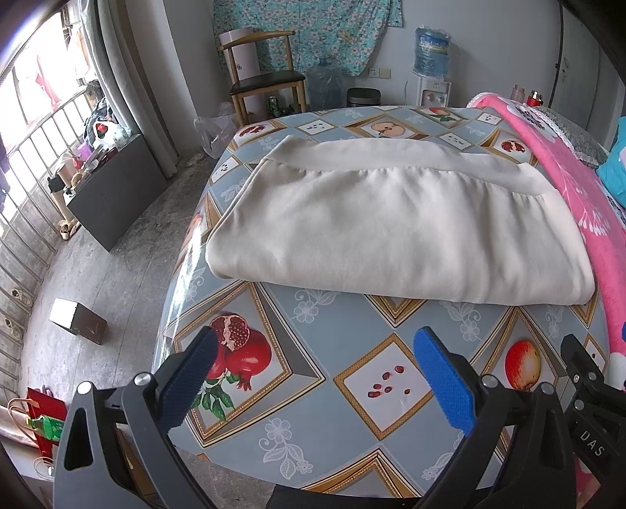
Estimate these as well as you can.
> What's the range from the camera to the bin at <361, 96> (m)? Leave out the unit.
1.257
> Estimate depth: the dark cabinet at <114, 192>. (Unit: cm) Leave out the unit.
88.2
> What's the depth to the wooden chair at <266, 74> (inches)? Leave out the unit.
43.1
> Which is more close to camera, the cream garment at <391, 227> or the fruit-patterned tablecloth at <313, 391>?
fruit-patterned tablecloth
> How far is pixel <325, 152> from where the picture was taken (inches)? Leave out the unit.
12.6
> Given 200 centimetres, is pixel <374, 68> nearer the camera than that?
Yes.
